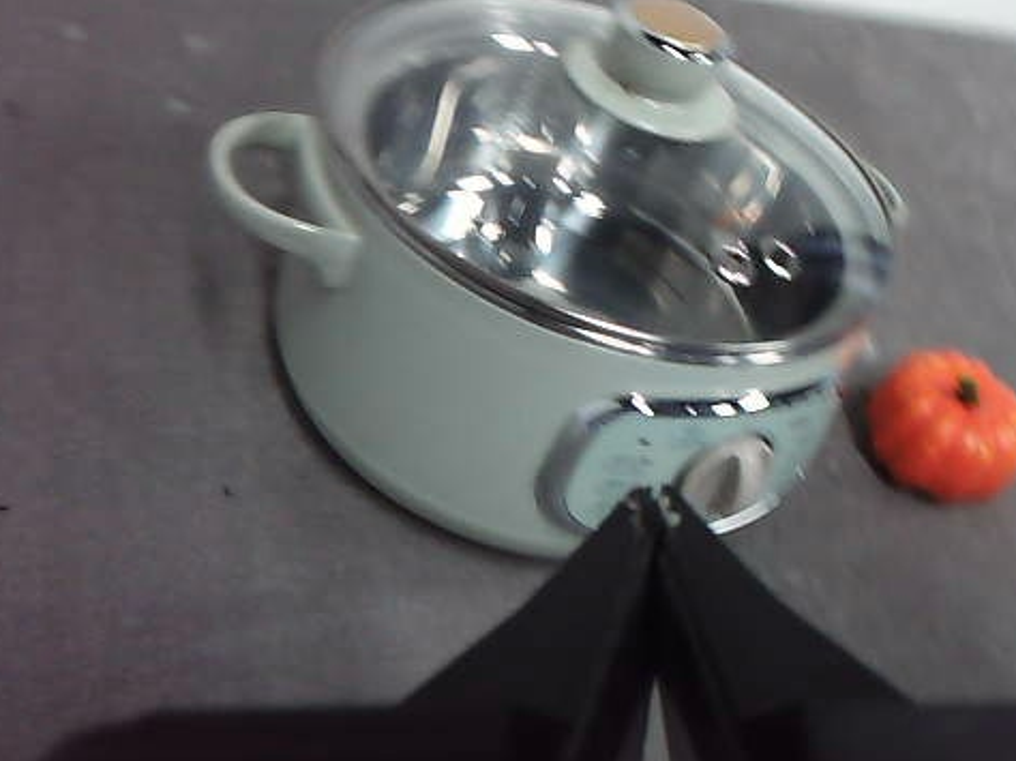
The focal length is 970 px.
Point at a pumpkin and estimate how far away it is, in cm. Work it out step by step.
Location: (952, 438)
Edge pixels: (891, 373), (1004, 487)
Size in the image = √((1004 - 891)² + (487 - 373)²) = 161 px
Real size ≈ 8.0 cm
Distance from the camera = focal length × real size / size in the image = 970 × 8.0 / 161 = 48.2 cm
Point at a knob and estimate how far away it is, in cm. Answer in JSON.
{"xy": [725, 481], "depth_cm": 35.1}
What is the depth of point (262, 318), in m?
0.449
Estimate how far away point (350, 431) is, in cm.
36.8
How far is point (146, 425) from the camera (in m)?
0.388
